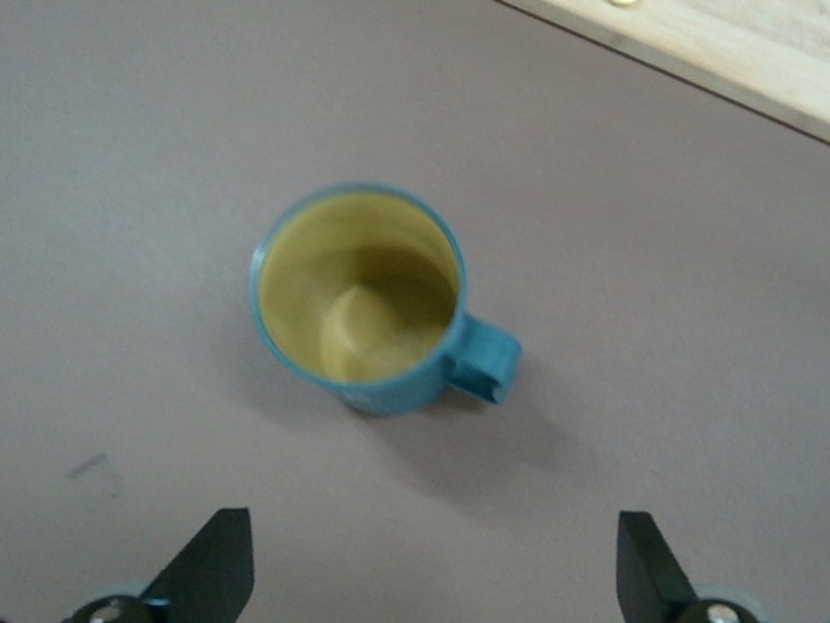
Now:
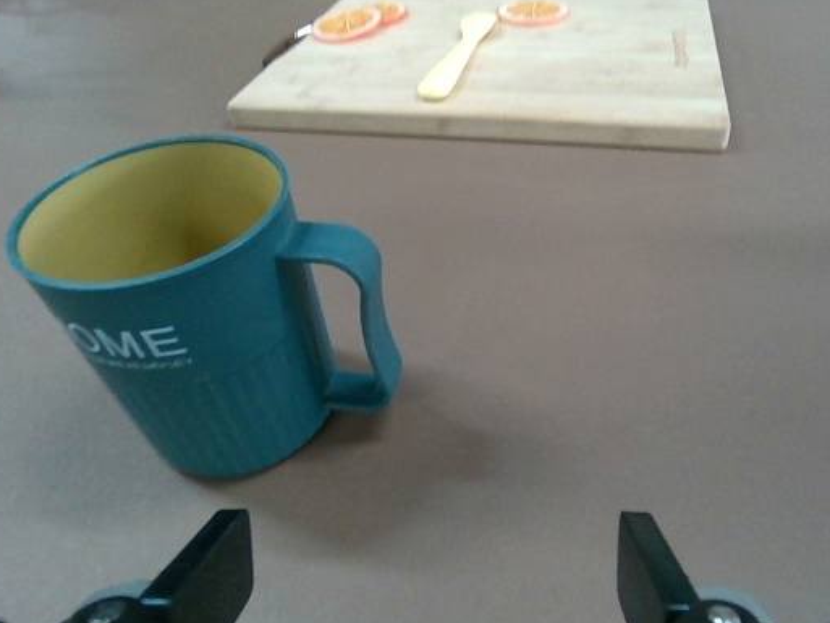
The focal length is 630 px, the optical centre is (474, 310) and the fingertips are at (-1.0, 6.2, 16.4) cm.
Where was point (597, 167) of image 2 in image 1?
[755, 149]
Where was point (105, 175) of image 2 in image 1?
[312, 217]
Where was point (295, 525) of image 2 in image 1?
[414, 465]
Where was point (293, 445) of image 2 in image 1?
[421, 406]
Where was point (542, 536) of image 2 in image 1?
[578, 526]
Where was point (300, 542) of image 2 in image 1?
[416, 480]
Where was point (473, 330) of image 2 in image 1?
[579, 327]
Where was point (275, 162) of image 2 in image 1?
[446, 233]
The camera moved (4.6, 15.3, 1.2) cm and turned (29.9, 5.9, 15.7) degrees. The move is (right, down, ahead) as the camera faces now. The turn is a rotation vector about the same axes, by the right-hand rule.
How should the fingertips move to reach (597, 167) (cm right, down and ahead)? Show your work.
Match in image 1: (755, 149)
Lens distortion: small
Without the rotation = (755, 149) rotated by (-29.9, -5.9, -15.7) degrees = (669, 422)
Parallax in y = 422 - 167 = 255 px
Pixels from centre = 422 - 310 = 112 px
Depth = (focal length * move down - pixels from centre * move ahead) / parallax = (630 * 15.3 - 112 * 1.2) / 255 = (9639 - 134.4) / 255 = 9504.6 / 255 = 37.3 cm
Right of the camera = (x - centre x) * depth / focal length = (597 - 474) * 37.3 / 630 = 7.3 cm
Down from the camera = (y - centre y) * depth / focal length = (167 - 310) * 37.3 / 630 = -8.5 cm
Offset = (right, down, depth) - fingertips = (7.3, -8.5, 37.3) - (-1.0, 6.2, 16.4) = (8.3, -14.7, 20.9) cm
Between the fingers? no
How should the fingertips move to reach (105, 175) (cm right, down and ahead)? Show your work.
Match in image 1: (312, 217)
Lens distortion: small
Without the rotation = (312, 217) rotated by (-29.9, -5.9, -15.7) degrees = (250, 623)
Parallax in y = 623 - 175 = 448 px
Pixels from centre = 623 - 310 = 313 px
Depth = (focal length * move down - pixels from centre * move ahead) / parallax = (630 * 15.3 - 313 * 1.2) / 448 = (9639 - 375.6) / 448 = 9263.4 / 448 = 20.7 cm
Right of the camera = (x - centre x) * depth / focal length = (105 - 474) * 20.7 / 630 = -12.1 cm
Down from the camera = (y - centre y) * depth / focal length = (175 - 310) * 20.7 / 630 = -4.4 cm
Offset = (right, down, depth) - fingertips = (-12.1, -4.4, 20.7) - (-1.0, 6.2, 16.4) = (-11.1, -10.6, 4.3) cm
Between the fingers? no
